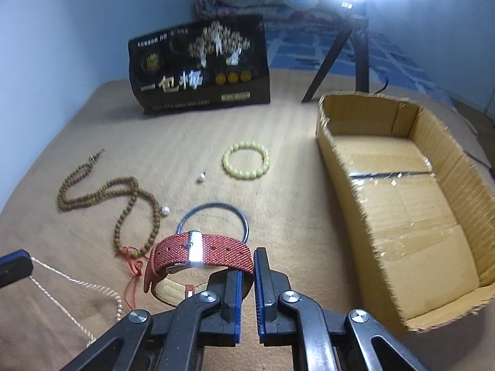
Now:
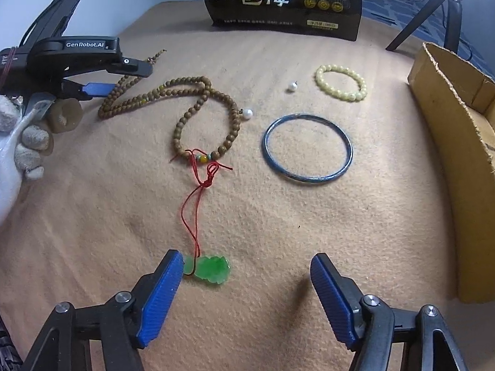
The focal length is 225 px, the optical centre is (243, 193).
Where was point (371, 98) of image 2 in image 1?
[274, 169]
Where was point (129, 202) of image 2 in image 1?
[90, 288]
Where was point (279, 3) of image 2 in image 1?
[194, 86]
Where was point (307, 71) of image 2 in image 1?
[217, 154]
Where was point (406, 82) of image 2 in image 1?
[315, 136]
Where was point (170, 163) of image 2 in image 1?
[114, 258]
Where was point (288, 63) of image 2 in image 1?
[202, 149]
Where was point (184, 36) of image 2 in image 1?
[121, 125]
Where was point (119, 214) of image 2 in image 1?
[85, 298]
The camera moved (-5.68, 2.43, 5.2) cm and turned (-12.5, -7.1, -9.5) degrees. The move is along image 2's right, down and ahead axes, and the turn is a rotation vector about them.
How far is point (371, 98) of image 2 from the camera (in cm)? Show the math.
Match in image 1: (274, 169)
Lens distortion: too large to triangulate
Estimated depth ≈ 18.8 cm
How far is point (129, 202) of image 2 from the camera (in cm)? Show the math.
Match in image 1: (90, 288)
Lens distortion: too large to triangulate
Estimated depth ≈ 16.2 cm
